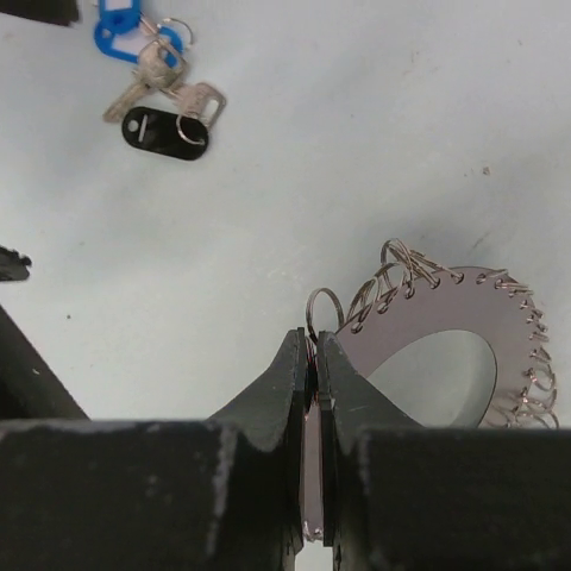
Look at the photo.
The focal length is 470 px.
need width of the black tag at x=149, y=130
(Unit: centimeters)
2.1 centimetres
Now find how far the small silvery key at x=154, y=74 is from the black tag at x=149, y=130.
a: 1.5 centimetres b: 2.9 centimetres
b
